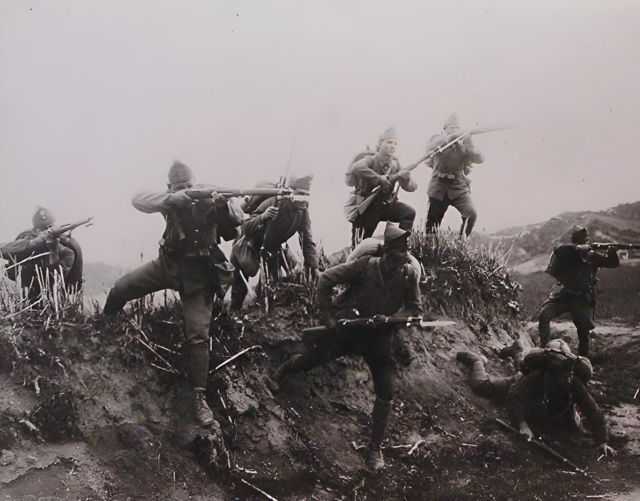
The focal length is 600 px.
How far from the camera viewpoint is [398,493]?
380cm

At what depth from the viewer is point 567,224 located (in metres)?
5.91

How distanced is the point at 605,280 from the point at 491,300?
1.00 meters

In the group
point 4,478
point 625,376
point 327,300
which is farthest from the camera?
point 625,376

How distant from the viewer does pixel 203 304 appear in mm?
3793

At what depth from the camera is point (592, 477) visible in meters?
4.10

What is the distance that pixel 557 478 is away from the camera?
4.07 meters

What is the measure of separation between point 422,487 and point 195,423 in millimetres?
1526

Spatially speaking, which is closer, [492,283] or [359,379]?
[359,379]

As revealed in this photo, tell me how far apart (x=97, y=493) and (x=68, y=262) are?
5.31ft

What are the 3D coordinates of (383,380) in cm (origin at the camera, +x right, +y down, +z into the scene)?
(42, 85, 389)

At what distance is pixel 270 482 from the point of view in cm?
363

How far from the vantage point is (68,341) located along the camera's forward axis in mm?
3811

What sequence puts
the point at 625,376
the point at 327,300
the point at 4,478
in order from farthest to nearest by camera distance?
the point at 625,376 → the point at 327,300 → the point at 4,478

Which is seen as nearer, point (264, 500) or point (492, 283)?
point (264, 500)

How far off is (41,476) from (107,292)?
1.23m

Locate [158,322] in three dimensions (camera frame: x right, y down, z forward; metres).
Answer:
(-1.11, 0.49, 4.07)

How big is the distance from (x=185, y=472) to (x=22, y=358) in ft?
3.96

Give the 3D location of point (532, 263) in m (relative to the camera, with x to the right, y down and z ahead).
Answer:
(2.26, 0.14, 6.34)

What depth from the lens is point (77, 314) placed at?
3932 millimetres

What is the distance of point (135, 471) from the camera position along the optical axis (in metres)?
3.43

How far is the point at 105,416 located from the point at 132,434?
0.67 feet

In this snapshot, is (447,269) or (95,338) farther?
(447,269)
